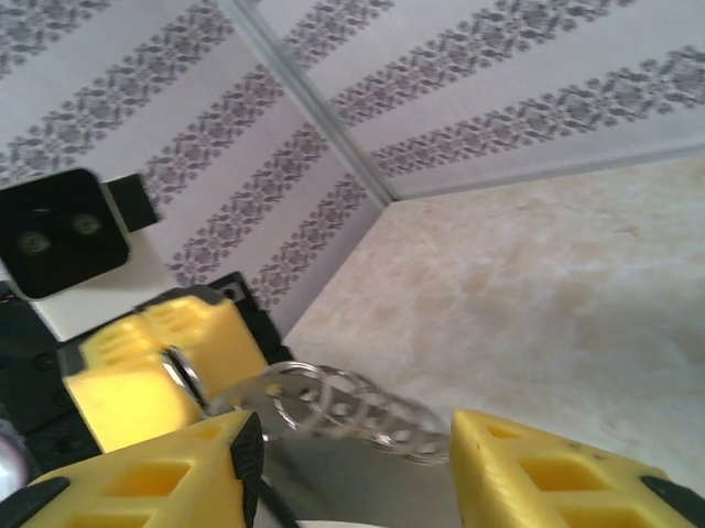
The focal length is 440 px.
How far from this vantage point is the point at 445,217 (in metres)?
0.729

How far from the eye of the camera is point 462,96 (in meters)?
0.650

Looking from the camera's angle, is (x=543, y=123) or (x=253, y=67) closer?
(x=543, y=123)

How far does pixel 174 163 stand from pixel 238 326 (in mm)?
683

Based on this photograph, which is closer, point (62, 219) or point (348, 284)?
point (62, 219)

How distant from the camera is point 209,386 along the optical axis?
0.361ft

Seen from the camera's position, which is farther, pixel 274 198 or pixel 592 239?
pixel 274 198

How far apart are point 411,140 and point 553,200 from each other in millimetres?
308

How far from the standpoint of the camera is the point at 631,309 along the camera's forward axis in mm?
389

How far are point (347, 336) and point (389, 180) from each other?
406mm

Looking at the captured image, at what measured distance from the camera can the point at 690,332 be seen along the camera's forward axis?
34.2 cm

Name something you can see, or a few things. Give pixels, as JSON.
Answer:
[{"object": "keyring", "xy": [182, 374]}]

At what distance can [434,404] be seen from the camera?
46.1 centimetres

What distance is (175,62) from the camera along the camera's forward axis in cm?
72.6

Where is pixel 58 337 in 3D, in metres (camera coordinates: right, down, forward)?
(-0.117, 0.027, 0.171)

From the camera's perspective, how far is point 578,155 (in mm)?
603

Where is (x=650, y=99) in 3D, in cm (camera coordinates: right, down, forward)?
(34.2, -19.4, 49.2)

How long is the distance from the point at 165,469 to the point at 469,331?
46.4 centimetres
